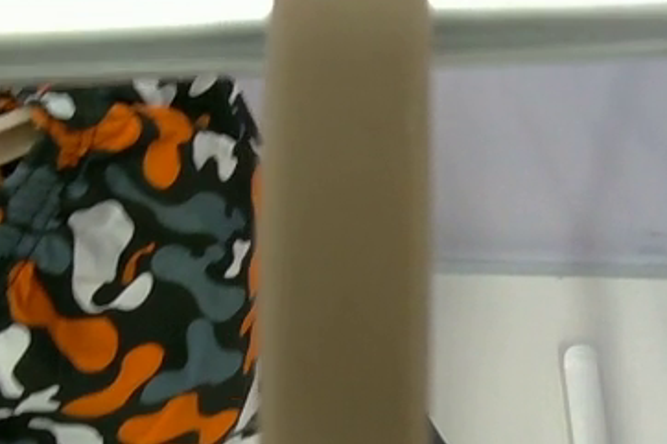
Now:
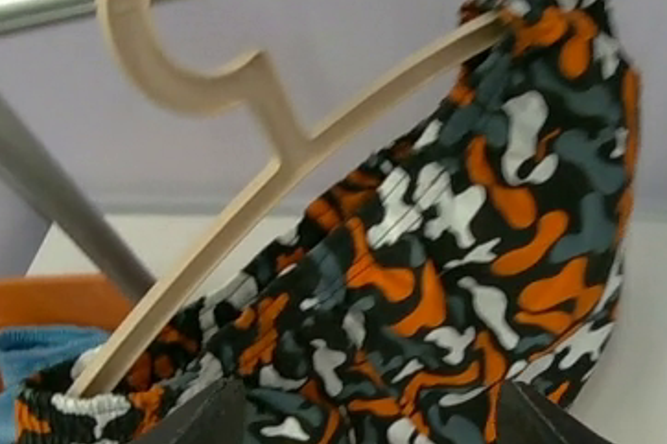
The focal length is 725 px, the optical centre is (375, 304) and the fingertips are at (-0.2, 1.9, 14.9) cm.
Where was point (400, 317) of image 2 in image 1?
out of view
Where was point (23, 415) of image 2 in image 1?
out of view
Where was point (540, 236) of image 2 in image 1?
[125, 376]
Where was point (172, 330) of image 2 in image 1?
out of view
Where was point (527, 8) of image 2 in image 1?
[72, 108]
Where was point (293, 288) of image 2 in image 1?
out of view
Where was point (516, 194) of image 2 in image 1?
[90, 327]
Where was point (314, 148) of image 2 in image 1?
out of view
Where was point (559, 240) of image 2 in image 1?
[152, 379]
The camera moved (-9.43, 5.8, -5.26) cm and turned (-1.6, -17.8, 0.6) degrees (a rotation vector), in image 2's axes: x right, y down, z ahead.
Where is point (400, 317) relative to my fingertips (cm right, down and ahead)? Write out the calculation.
Same point in image 1: out of view, so can't triangulate
Depth by eye ≈ 37.2 cm
Right of the camera = (x - centre x) × depth / focal length = (400 - 375) × 37.2 / 725 = 1.3 cm
Down from the camera = (y - centre y) × depth / focal length = (317 - 304) × 37.2 / 725 = 0.7 cm
From the fingertips = (right, down, depth) - fingertips = (1.3, 0.7, 37.2) - (-0.2, 1.9, 14.9) = (1.5, -1.2, 22.3) cm
Between the fingers? no
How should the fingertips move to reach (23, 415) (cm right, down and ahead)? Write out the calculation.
Same point in image 1: out of view, so can't triangulate
Depth by eye ≈ 28.5 cm
Right of the camera ≈ -14.0 cm
Down from the camera ≈ 4.4 cm
From the fingertips = (right, down, depth) - fingertips = (-14.0, 4.4, 28.5) - (-0.2, 1.9, 14.9) = (-13.8, 2.5, 13.6) cm
Between the fingers? no
